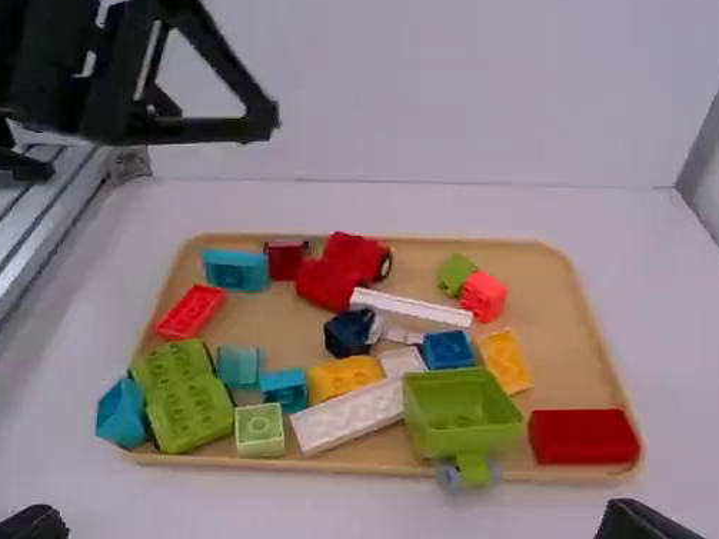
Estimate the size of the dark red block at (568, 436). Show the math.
True size ≈ 7.1 cm
Edge pixels: (528, 436), (636, 436)
Size in pixels = 636 - 528 = 108 px
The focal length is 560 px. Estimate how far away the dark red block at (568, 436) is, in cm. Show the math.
Depth = focal length × true size / size in pixels = 560 × 7.1 / 108 = 36.8 cm
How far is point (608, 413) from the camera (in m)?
0.389
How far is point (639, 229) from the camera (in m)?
0.597
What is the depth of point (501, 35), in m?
0.559
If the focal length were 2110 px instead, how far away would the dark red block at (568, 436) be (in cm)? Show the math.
Depth = focal length × true size / size in pixels = 2110 × 7.1 / 108 = 138.7 cm
